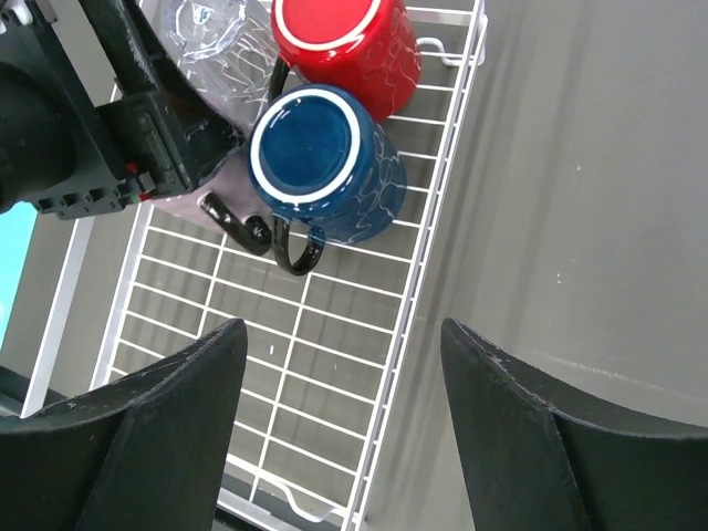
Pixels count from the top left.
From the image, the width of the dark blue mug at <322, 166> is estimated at 3.3 inches.
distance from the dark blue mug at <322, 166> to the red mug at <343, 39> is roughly 3.1 inches
